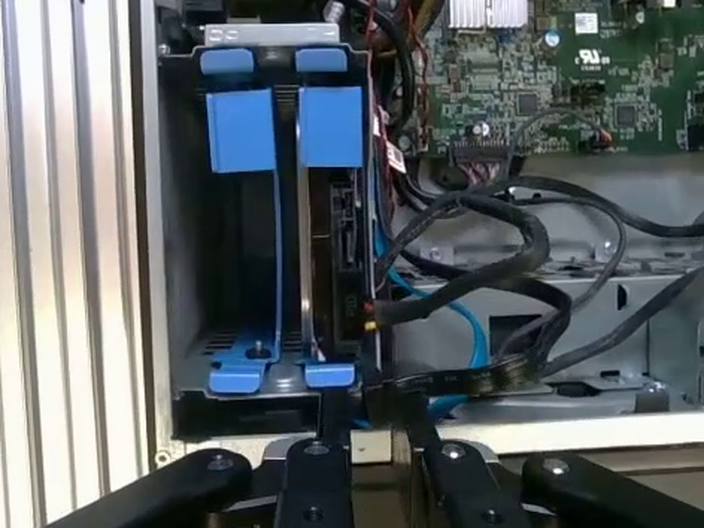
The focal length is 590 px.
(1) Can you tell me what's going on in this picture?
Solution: A black gripper is positioned at the edge of an open computer case, with blue drive caddies, a tangle of mostly black cables and a green circuit board inside.
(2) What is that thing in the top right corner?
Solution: It's a green circuit board.
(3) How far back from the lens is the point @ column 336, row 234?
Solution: 20.1 centimeters or so.
